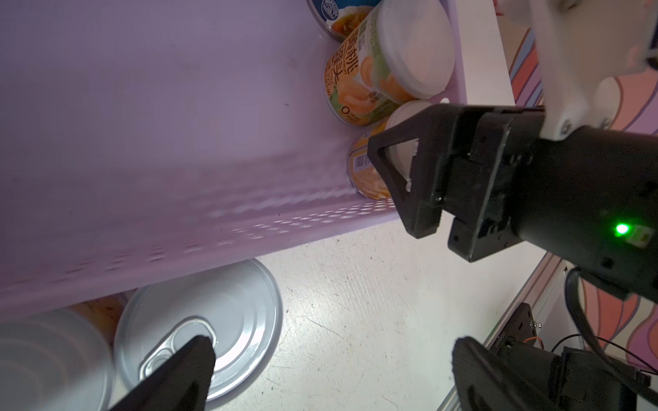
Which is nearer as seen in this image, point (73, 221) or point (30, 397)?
point (30, 397)

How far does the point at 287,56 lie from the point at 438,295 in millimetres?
298

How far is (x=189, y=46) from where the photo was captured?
6.96 inches

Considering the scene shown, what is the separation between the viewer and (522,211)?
0.117 meters

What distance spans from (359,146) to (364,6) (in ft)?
0.346

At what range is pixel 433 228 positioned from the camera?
146 mm

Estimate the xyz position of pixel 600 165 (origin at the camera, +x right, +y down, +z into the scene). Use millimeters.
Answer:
(105, -14, 97)

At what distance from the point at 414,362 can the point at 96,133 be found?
13.46 inches

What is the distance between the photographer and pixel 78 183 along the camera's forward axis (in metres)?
0.145

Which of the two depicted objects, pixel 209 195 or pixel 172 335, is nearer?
pixel 172 335

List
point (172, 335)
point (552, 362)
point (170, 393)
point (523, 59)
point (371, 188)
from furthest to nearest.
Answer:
point (523, 59), point (552, 362), point (371, 188), point (172, 335), point (170, 393)

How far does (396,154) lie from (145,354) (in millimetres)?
169

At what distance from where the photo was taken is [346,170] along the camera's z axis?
245mm

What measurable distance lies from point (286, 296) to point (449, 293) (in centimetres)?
22.6

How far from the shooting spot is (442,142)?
0.397 feet

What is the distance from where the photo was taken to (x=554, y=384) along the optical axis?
0.995 ft

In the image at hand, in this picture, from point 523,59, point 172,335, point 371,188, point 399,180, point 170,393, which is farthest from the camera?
point 523,59

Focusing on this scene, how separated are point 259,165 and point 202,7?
0.110 meters

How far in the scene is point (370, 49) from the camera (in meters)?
0.181

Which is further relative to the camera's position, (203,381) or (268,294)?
(268,294)

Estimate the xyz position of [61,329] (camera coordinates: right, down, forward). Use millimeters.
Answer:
(-104, 45, 99)

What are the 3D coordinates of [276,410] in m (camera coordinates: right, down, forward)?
(-0.042, 0.154, 0.202)

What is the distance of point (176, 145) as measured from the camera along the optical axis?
0.560 feet
